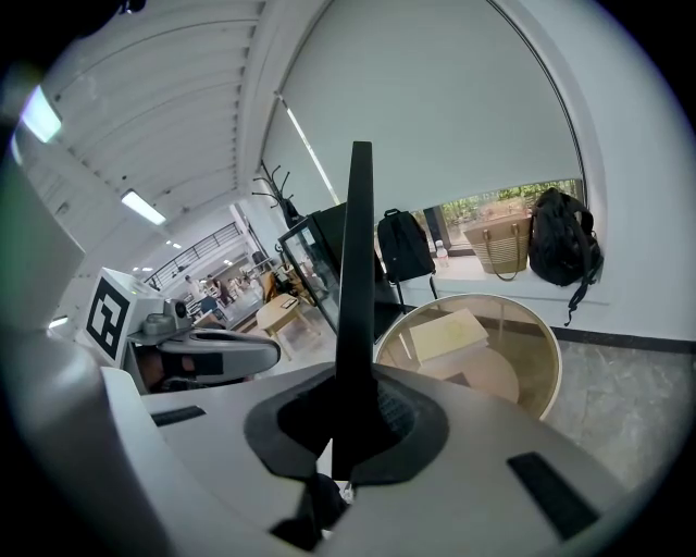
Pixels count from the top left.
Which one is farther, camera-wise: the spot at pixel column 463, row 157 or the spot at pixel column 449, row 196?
the spot at pixel column 449, row 196
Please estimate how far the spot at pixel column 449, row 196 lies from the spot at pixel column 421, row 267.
49.3cm
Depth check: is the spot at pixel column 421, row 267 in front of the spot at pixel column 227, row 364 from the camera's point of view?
no
